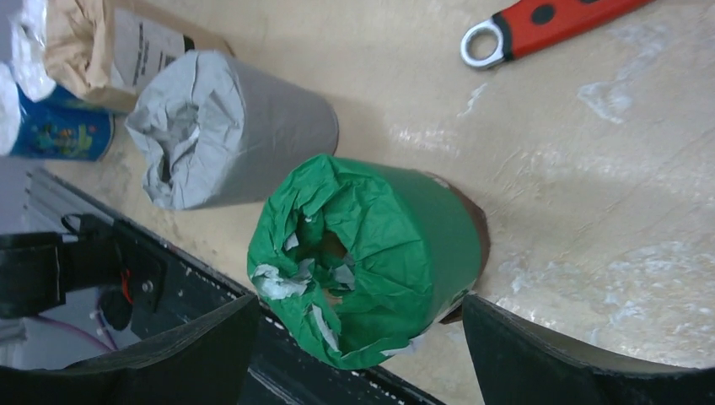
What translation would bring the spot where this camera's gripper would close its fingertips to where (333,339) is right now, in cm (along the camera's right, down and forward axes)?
(-1.2, 2.6, 2.4)

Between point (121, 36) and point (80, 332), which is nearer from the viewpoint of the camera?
point (121, 36)

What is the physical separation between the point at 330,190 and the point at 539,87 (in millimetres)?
167

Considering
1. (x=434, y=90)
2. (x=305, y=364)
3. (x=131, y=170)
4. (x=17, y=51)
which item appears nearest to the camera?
(x=434, y=90)

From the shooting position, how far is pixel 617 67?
0.22m

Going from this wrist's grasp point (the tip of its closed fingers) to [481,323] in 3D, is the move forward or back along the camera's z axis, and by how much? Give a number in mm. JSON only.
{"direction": "back", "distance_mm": 26}

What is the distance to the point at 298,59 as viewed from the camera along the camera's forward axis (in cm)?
34.2

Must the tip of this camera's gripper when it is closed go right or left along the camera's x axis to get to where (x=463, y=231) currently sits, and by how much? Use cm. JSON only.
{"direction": "right", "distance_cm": 6.1}

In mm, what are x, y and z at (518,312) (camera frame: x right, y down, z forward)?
(110, 75, 259)

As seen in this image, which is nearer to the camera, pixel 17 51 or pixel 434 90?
pixel 434 90

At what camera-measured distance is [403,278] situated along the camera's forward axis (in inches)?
6.84

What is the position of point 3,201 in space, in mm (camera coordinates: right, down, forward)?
(-602, -10, 604)

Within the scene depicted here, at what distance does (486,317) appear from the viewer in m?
0.12

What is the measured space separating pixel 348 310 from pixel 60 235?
1.388ft

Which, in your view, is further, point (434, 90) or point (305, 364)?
point (305, 364)

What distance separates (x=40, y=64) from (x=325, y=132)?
0.32m

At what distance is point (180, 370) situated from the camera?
81 millimetres

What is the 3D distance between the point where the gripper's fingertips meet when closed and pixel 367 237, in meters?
0.04

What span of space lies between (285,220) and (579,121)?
0.20m

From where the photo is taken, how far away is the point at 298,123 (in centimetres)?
27.5

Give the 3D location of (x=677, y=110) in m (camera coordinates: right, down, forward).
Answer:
(0.183, -0.057, 0.211)

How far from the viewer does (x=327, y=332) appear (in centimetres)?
17.1

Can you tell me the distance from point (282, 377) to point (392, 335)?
0.24 m

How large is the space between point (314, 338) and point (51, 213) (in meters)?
0.65

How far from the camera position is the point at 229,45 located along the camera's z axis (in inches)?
15.21

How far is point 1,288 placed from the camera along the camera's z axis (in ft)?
1.19

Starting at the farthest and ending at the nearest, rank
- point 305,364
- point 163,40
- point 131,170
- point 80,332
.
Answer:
1. point 80,332
2. point 131,170
3. point 305,364
4. point 163,40
